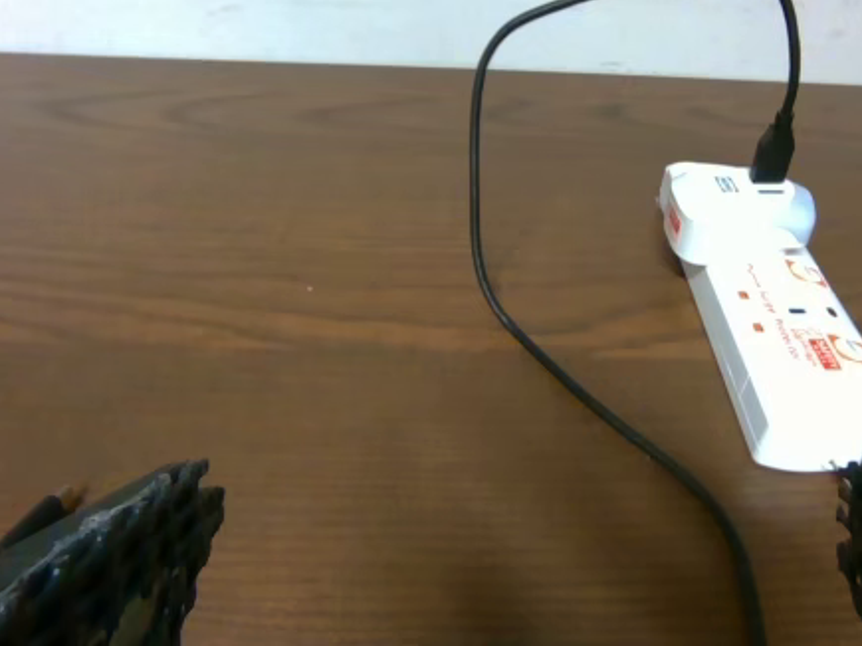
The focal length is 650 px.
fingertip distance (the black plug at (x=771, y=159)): 264 millimeters
